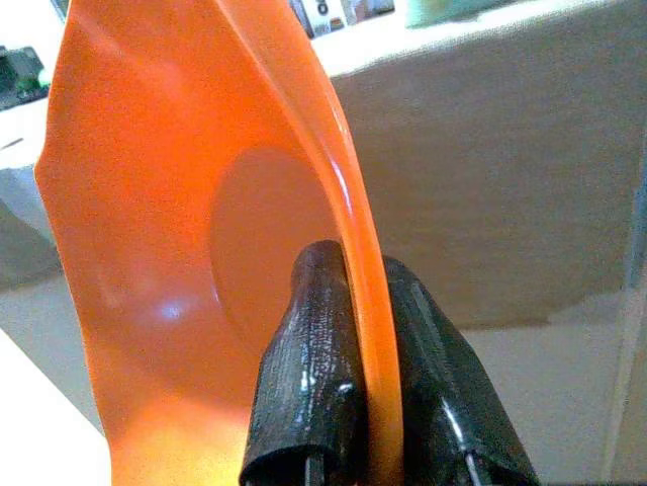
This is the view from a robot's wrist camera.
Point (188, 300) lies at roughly 0.192 metres from the camera.
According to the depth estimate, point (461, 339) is 0.066 metres from the camera.
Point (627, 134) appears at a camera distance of 0.184 metres.
